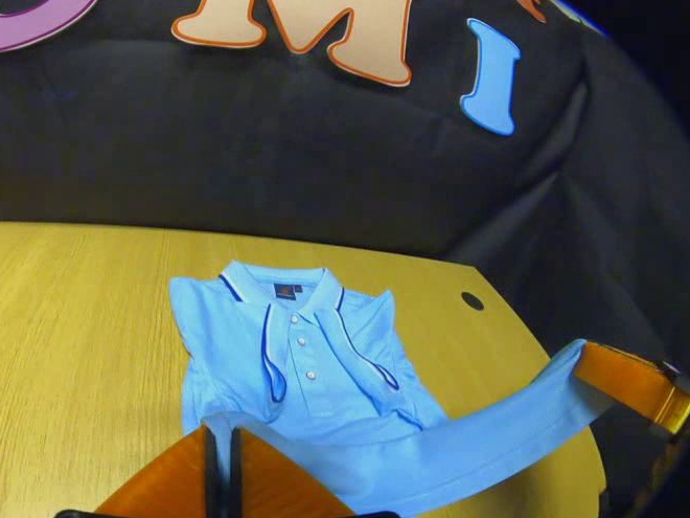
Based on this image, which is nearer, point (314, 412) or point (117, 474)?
point (117, 474)

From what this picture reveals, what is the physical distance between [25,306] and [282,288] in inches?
12.20

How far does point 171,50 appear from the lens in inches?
11.29

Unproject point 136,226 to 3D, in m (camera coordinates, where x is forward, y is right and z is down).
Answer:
(0.421, -0.301, -0.063)

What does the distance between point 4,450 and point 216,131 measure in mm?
454

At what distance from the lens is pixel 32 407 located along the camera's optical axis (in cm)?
14.9

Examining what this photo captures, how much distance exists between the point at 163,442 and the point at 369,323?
0.908 ft

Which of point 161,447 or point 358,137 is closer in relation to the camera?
point 161,447

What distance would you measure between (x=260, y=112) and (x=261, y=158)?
2.91 inches

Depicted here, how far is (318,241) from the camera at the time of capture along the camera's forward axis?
0.564 metres

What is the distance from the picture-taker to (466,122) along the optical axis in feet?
1.708

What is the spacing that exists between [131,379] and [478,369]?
1.412 ft

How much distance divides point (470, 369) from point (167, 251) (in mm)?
454

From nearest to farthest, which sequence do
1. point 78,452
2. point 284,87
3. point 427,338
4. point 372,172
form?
1. point 78,452
2. point 284,87
3. point 427,338
4. point 372,172

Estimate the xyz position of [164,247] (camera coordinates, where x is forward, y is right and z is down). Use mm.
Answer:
(404, -240, -22)

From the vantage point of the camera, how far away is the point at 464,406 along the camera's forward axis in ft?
1.161

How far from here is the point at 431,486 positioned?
198 mm

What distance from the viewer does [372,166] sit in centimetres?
50.4

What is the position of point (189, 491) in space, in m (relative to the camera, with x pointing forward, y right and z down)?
(0.069, -0.040, 0.079)

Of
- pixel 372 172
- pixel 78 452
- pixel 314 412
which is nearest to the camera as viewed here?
pixel 78 452

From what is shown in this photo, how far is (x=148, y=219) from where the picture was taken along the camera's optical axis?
420mm

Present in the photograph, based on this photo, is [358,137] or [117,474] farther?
[358,137]

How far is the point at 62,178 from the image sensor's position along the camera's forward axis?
0.318m
